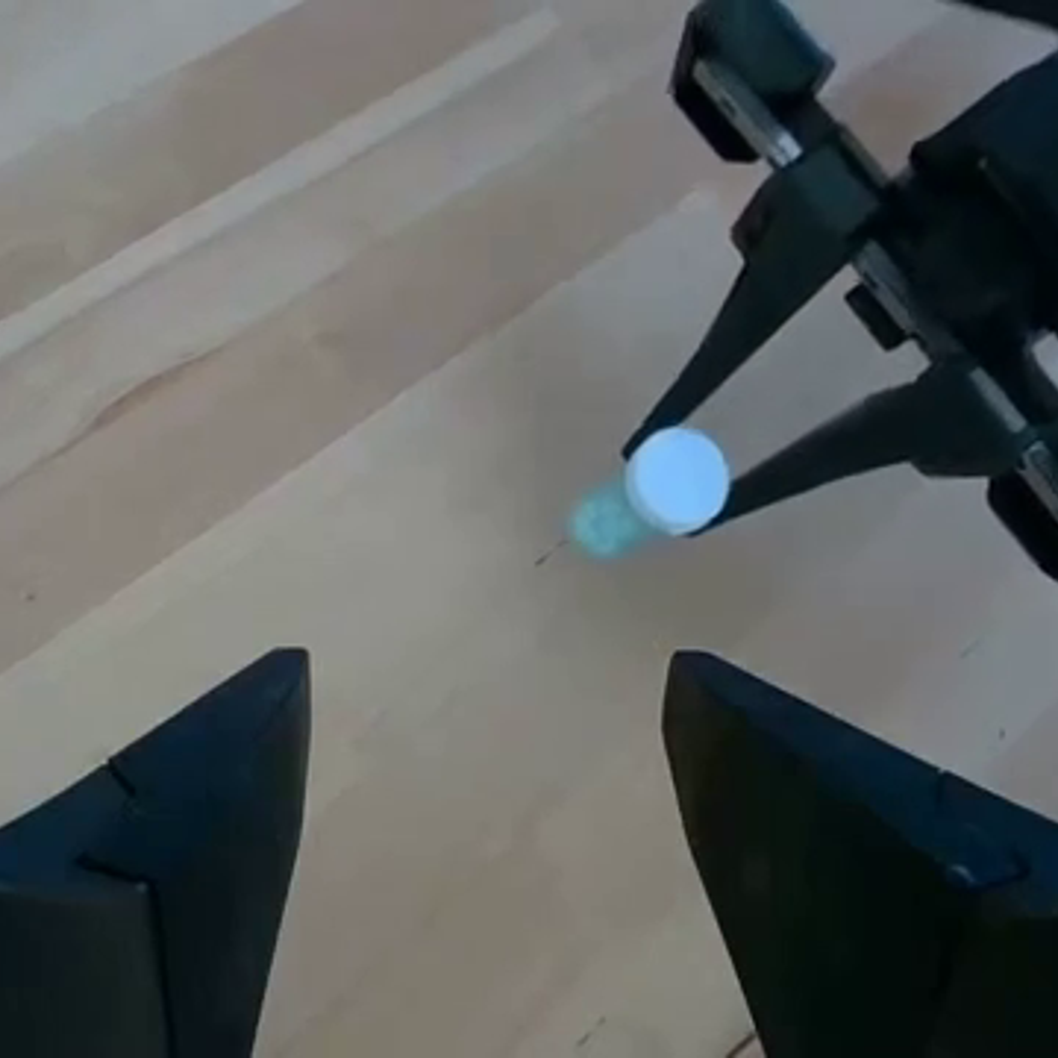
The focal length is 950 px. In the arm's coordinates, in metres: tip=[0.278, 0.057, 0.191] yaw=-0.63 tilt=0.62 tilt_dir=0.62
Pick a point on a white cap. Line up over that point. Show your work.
White cap: at (677, 480)
Spot straight below the gripper: (296, 746)
Offset right in the image ≈ 0.090 m
Offset up in the image ≈ 0.067 m
Image right, in the arm's axes = (cos(yaw), sin(yaw)) = (cos(-0.63), sin(-0.63)) = (0.808, -0.589)
Image up, in the arm's axes = (-sin(yaw), cos(yaw)) = (0.589, 0.808)
Move = offset right · image right + offset up · image up = 0.090 · (0.808, -0.589) + 0.067 · (0.589, 0.808) = (0.112, 0.001) m
Target = tip + move = (0.278, 0.057) + (0.112, 0.001) = (0.390, 0.058) m
Distance to move = √(0.112² + 0.001²) = 0.112 m
Lined up before the move (within 0.02 m)? 0.112 ≥ 0.02, so no
